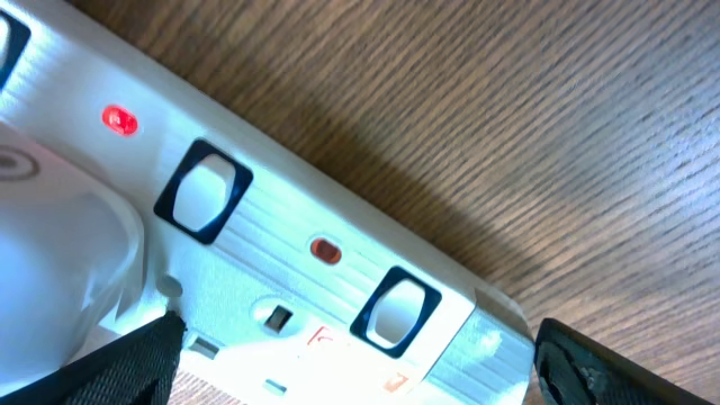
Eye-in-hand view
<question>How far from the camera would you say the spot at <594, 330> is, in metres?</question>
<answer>About 0.113 m</answer>
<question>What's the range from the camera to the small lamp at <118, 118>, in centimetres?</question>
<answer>About 8.0 cm</answer>
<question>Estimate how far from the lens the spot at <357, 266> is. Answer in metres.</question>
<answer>About 0.089 m</answer>
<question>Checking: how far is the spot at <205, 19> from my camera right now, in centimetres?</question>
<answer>About 9.0 cm</answer>
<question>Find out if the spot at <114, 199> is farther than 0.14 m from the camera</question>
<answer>Nope</answer>
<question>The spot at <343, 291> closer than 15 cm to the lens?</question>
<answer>Yep</answer>
